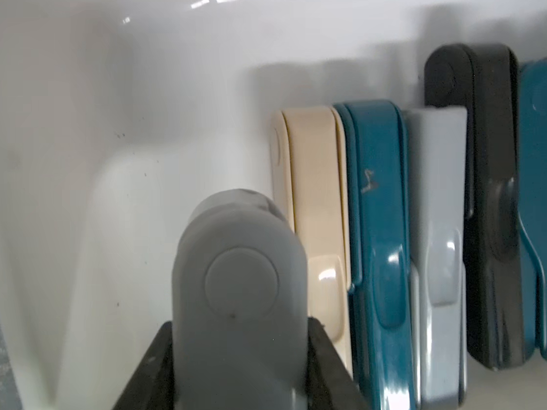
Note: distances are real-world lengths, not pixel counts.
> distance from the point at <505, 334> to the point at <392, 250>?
6.8 cm
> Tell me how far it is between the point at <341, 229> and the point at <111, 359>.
12.8 cm
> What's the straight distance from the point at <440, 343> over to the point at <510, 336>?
3.2 cm
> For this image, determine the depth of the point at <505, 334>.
16.9 cm
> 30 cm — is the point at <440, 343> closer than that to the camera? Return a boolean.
true
